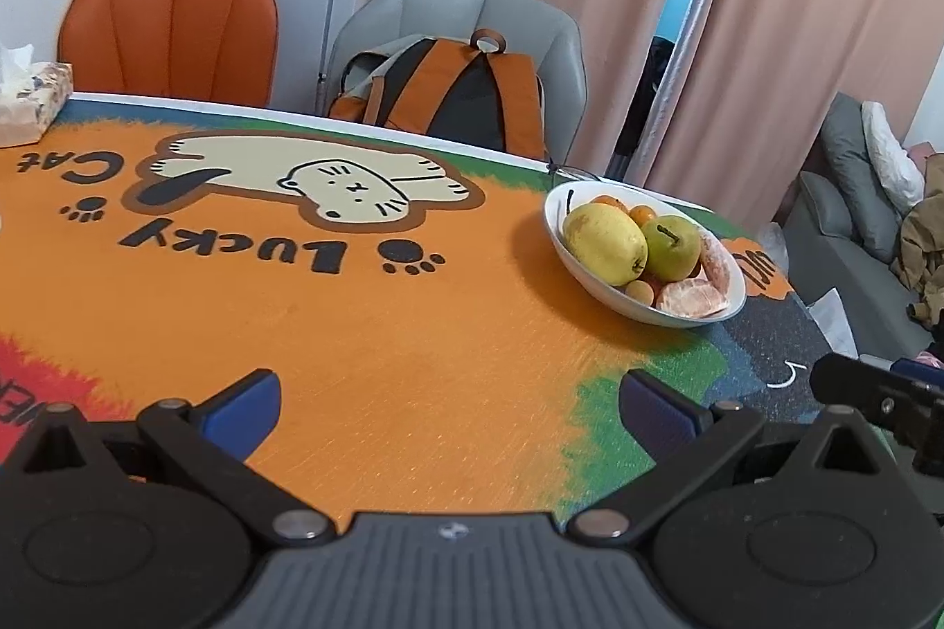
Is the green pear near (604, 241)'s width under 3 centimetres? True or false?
false
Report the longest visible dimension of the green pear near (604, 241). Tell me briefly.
Roughly 7.6 centimetres.
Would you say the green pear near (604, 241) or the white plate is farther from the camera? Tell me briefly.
That's the white plate.
